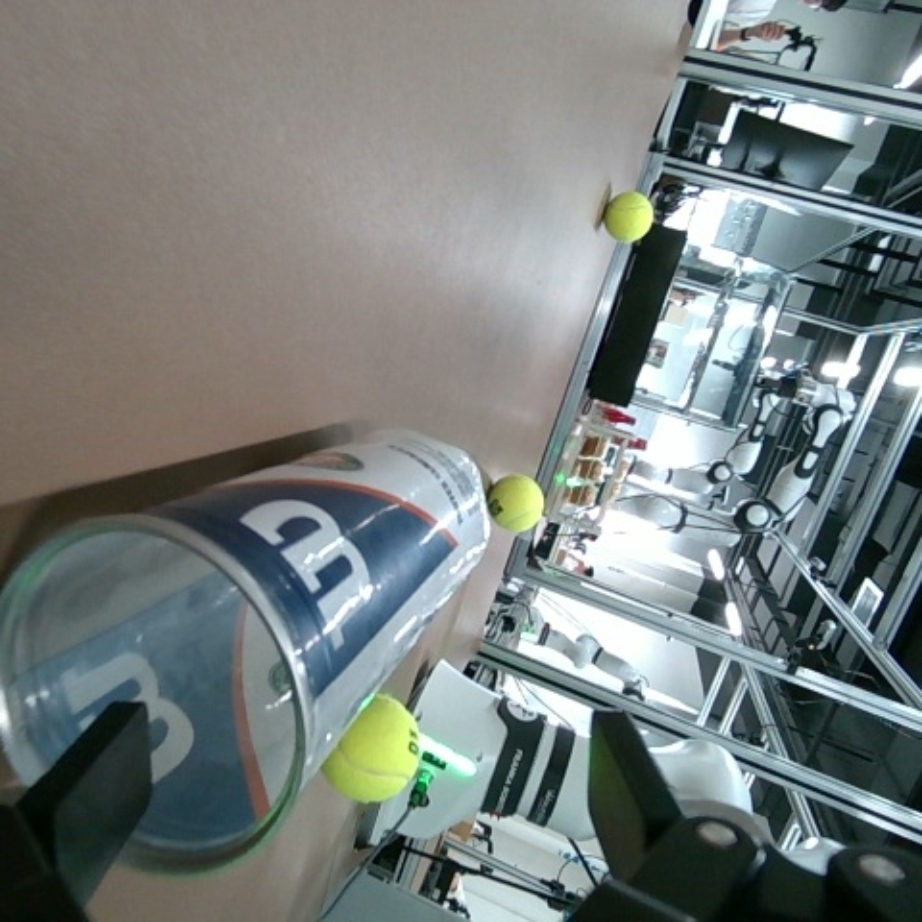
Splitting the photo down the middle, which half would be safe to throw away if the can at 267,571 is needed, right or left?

right

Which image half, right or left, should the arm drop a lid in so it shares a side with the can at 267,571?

left

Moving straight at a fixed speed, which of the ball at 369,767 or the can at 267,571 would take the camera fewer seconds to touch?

the can

